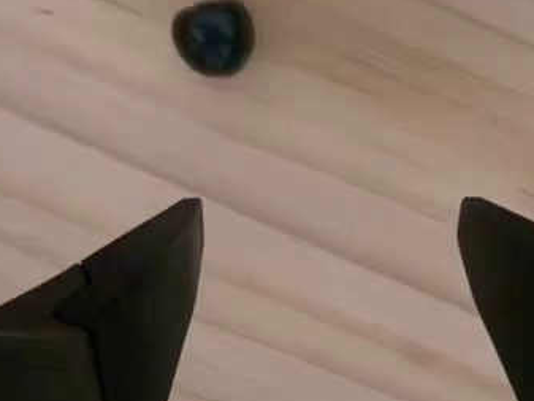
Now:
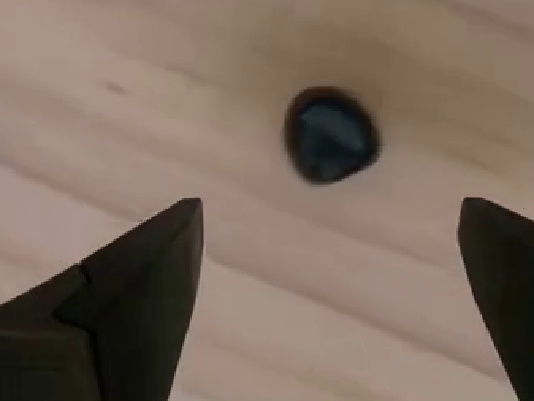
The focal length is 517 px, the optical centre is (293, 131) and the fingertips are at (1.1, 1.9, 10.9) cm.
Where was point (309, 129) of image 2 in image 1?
[194, 30]
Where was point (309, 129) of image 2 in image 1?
[194, 30]
